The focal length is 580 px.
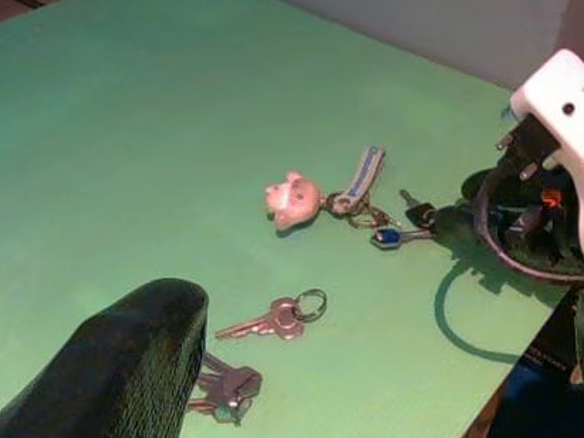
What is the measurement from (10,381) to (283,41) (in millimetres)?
392

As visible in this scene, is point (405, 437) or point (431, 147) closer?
point (405, 437)

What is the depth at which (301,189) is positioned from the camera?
1.279 feet

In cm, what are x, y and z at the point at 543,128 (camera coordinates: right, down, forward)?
(11.4, -4.1, 25.5)

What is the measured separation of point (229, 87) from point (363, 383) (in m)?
0.311

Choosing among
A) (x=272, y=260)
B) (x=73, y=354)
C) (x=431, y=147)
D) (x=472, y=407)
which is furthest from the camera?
(x=431, y=147)

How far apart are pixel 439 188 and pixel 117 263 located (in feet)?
0.753

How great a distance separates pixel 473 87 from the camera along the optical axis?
1.657 ft

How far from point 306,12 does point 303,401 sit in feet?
1.453

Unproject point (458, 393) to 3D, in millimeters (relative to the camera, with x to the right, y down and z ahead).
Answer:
(91, 96, 305)

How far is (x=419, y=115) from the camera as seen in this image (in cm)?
48.0

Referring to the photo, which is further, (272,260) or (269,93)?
(269,93)

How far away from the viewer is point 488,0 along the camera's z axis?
0.472 m

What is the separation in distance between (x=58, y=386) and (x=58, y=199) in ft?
1.299

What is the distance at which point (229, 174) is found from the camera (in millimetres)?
441

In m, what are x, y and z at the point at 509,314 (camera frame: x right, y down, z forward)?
(0.132, 0.059, 0.338)

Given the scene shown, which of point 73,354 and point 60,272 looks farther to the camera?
point 60,272

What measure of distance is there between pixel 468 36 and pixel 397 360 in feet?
1.035

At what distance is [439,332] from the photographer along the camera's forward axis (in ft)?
1.093

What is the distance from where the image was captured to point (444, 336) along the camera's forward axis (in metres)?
0.331

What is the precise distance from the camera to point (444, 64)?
1.761 ft

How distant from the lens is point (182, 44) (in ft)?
1.916

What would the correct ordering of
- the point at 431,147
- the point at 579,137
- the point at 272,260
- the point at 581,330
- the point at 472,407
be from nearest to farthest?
the point at 581,330, the point at 579,137, the point at 472,407, the point at 272,260, the point at 431,147
